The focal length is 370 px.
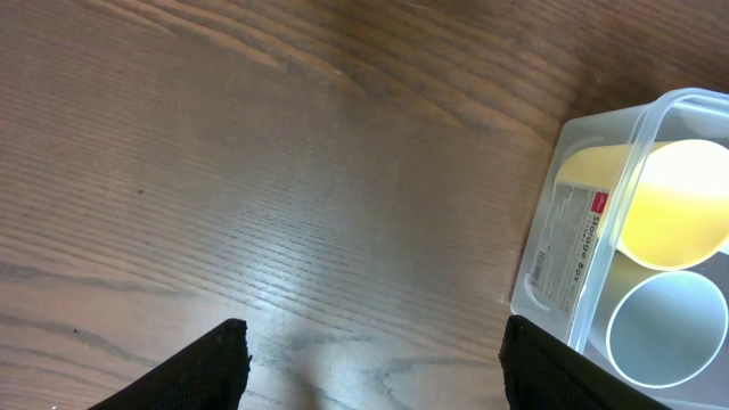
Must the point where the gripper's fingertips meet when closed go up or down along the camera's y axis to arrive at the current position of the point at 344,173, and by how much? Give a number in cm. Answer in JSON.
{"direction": "up", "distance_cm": 5.8}

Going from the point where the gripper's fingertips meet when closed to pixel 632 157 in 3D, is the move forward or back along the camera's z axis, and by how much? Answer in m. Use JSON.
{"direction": "forward", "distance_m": 0.096}

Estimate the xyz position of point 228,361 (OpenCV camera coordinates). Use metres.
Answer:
(-0.032, 0.036, 0.085)

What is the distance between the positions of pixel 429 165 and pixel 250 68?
0.482 feet

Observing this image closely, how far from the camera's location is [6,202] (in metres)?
0.26

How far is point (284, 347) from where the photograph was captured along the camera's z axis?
0.30 metres

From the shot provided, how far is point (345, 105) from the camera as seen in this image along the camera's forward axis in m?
0.27

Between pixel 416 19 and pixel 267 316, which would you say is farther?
pixel 267 316

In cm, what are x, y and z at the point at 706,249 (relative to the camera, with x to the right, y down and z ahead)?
(20.0, 2.6, 21.6)

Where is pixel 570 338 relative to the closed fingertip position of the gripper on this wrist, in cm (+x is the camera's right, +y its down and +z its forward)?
(11.6, 4.2, 11.4)

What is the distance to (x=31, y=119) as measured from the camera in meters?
0.25

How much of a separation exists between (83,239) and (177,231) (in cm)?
6.8

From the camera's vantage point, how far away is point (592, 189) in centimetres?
22.2

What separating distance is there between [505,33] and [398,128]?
0.339ft

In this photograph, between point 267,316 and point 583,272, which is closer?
point 583,272

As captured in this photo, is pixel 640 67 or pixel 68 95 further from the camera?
pixel 640 67

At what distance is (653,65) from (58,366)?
0.52m

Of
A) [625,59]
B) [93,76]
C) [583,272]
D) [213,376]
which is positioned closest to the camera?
[213,376]

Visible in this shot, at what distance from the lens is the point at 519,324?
0.09m

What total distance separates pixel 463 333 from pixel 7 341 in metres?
0.35

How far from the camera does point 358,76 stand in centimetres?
26.5

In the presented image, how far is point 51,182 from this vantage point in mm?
261

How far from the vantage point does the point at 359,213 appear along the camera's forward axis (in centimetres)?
28.4

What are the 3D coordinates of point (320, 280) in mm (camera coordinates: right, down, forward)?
(-37, 59, 291)

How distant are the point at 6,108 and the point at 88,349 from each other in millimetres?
184

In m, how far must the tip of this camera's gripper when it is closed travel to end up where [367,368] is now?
0.24

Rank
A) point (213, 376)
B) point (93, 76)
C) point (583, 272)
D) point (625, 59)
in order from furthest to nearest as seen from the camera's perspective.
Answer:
point (625, 59)
point (93, 76)
point (583, 272)
point (213, 376)
